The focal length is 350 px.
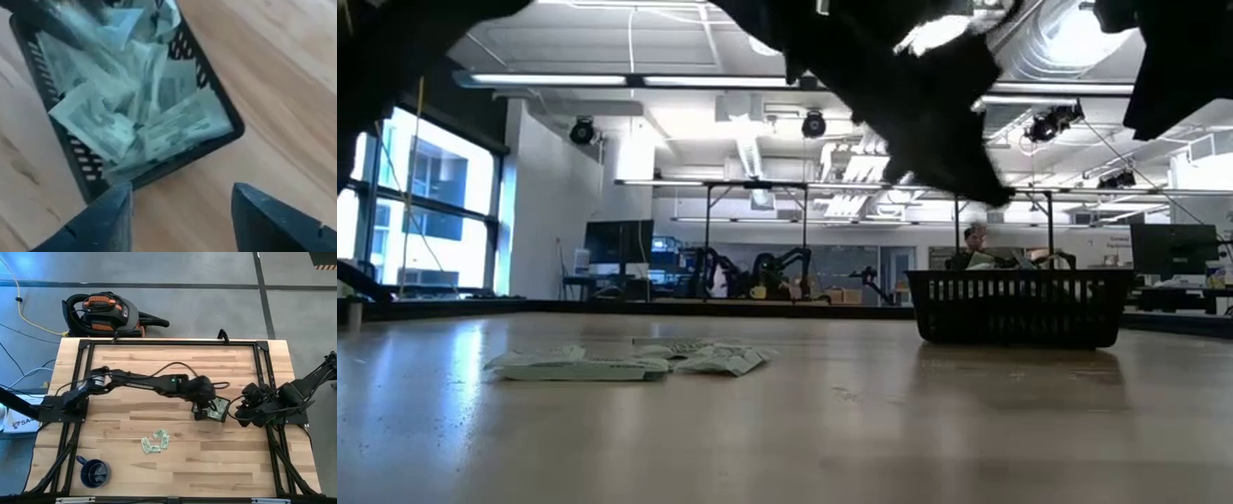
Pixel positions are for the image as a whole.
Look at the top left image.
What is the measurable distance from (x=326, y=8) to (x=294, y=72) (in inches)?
2.42

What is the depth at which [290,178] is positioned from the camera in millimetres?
269

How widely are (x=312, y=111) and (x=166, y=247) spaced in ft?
0.503

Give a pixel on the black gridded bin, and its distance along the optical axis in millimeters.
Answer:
(84, 165), 239 millimeters

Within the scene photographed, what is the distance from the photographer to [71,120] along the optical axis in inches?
9.18

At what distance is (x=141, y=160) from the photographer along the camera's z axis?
25.0cm

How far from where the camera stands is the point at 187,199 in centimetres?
27.2

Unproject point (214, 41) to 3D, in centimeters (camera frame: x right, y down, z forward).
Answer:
(3.7, -7.0, 29.7)

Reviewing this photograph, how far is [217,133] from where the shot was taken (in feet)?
0.756

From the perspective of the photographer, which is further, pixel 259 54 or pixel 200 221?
pixel 259 54

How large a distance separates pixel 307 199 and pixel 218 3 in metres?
0.174

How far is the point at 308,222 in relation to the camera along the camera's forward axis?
79mm

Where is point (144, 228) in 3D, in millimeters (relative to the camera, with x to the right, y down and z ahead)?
(-18, 79, 270)

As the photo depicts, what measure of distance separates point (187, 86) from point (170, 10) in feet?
0.173

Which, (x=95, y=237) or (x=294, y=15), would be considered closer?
(x=95, y=237)

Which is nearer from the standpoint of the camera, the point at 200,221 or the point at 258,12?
the point at 200,221

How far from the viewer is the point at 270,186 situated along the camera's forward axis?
0.884ft

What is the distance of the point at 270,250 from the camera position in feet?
0.262
